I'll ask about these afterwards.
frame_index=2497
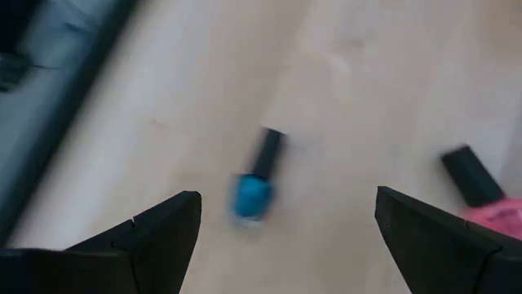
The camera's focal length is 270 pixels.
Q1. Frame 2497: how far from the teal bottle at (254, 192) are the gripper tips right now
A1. 5.9 cm

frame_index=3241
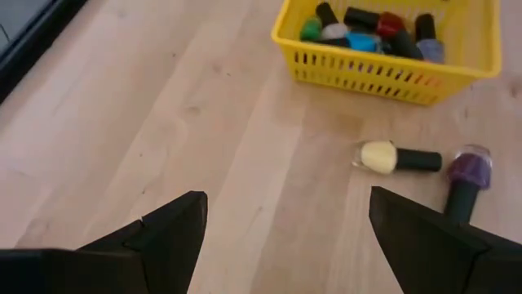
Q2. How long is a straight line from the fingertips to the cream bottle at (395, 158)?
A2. 12.1 cm

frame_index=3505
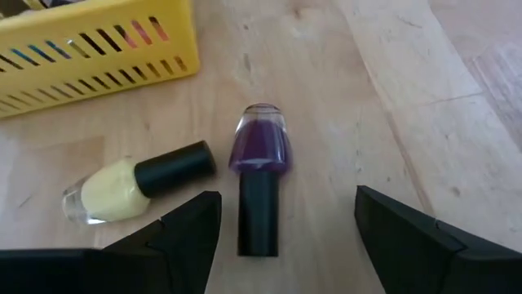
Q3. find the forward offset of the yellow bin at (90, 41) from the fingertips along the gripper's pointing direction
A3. 1.7 cm

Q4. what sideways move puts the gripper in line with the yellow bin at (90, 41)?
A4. left 8.0 cm

